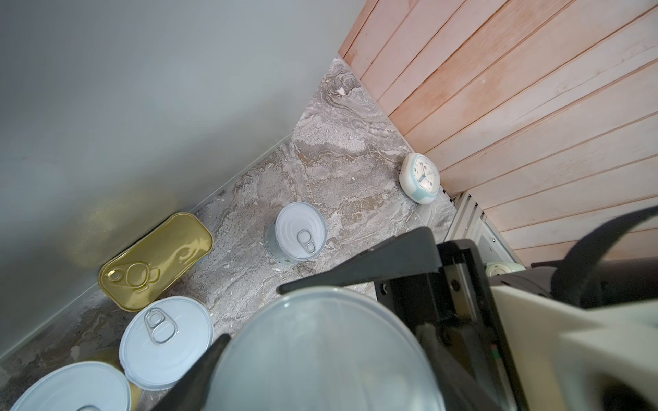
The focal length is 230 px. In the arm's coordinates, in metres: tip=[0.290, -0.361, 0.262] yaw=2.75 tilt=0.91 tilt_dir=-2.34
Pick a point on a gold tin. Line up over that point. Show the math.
Gold tin: at (142, 271)
Where the gripper would land: (320, 345)
Error right in the picture ≈ -0.104 m
Error up in the picture ≈ 0.046 m
Picture right, in the arm's axes = (cos(yaw), sin(yaw)) = (cos(2.75), sin(2.75)) = (-0.924, 0.382)
Picture up, in the arm's axes = (-sin(yaw), cos(yaw)) = (-0.382, -0.924)
Move = error right × picture right + error up × picture up = -0.104 × (-0.924, 0.382) + 0.046 × (-0.382, -0.924) = (0.079, -0.082) m
New position = tip + move = (0.290, -0.361) + (0.079, -0.082) = (0.369, -0.443) m
Distance to move = √(0.079² + (-0.082)²) = 0.114 m
Lined up before the move (within 0.02 m)? 0.114 ≥ 0.02, so no
